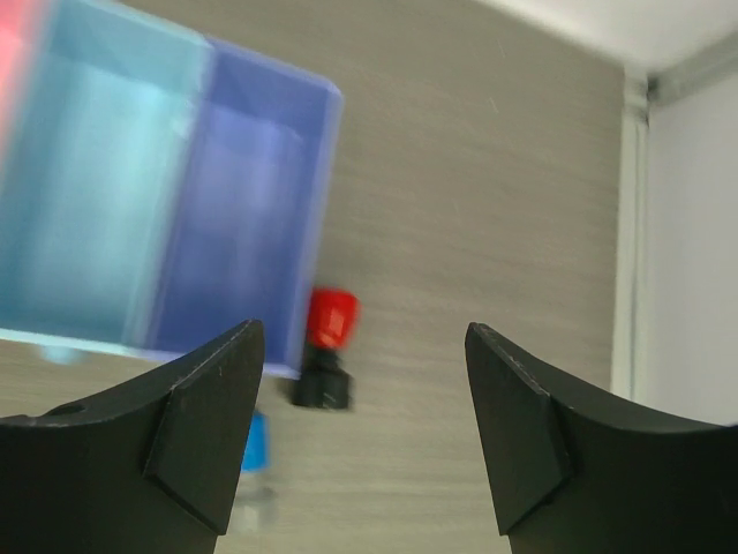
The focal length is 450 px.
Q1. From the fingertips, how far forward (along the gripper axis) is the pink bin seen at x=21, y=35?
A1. 19.5 cm.

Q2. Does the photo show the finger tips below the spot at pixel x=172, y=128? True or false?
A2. True.

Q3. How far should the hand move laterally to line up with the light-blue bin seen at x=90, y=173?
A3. Left 16.6 cm.

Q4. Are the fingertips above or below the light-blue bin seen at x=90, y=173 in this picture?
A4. Below.

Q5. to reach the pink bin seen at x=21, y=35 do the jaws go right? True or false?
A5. False.

